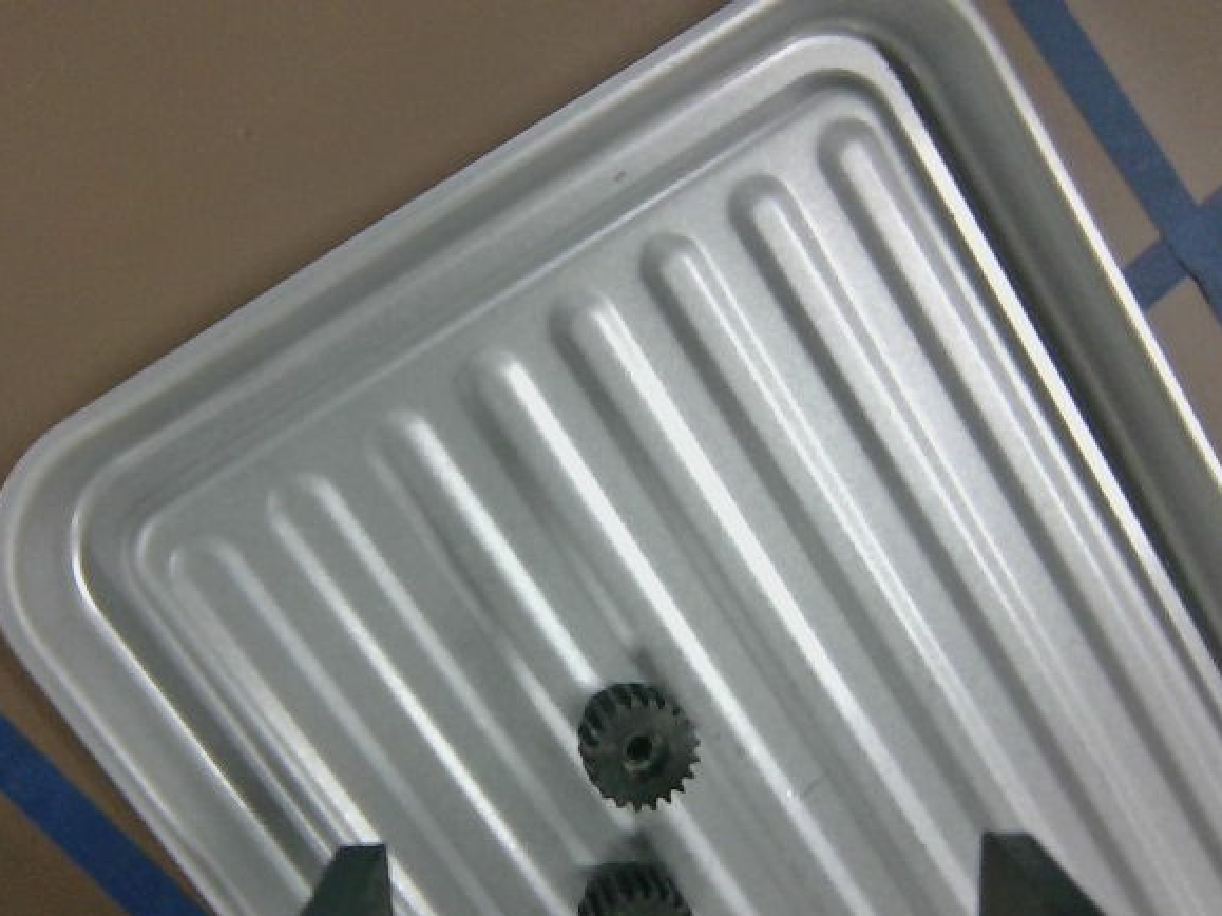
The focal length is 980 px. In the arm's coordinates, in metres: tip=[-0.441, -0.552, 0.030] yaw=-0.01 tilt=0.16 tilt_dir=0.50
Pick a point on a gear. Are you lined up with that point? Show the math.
Gear: at (636, 739)
Going straight down, the gripper lands at: (656, 821)
Gap right in the picture: about -0.003 m
Gap up in the picture: about 0.015 m
Picture right, in the arm's axes = (cos(yaw), sin(yaw)) = (cos(-0.01), sin(-0.01)) = (1.000, -0.010)
Picture up, in the arm's axes = (-sin(yaw), cos(yaw)) = (0.010, 1.000)
Move = gap right * picture right + gap up * picture up = -0.003 * (1.000, -0.010) + 0.015 * (0.010, 1.000) = (-0.003, 0.015) m
New position = tip + move = (-0.441, -0.552) + (-0.003, 0.015) = (-0.444, -0.537) m
Distance to move = sqrt((-0.003)^2 + 0.015^2) = 0.015 m
Lined up (within 0.02 m)? 0.015 < 0.02, so yes
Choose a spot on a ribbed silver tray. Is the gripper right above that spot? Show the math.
Ribbed silver tray: at (689, 402)
Going straight down, the gripper lands at: (656, 821)
Gap right in the picture: about 0.008 m
Gap up in the picture: about 0.077 m
Picture right, in the arm's axes = (cos(yaw), sin(yaw)) = (cos(-0.01), sin(-0.01)) = (1.000, -0.010)
Picture up, in the arm's axes = (-sin(yaw), cos(yaw)) = (0.010, 1.000)
Move = gap right * picture right + gap up * picture up = 0.008 * (1.000, -0.010) + 0.077 * (0.010, 1.000) = (0.009, 0.077) m
New position = tip + move = (-0.441, -0.552) + (0.009, 0.077) = (-0.432, -0.475) m
Distance to move = sqrt(0.009^2 + 0.077^2) = 0.078 m
Lined up (within 0.02 m)? 0.078 >= 0.02, so no
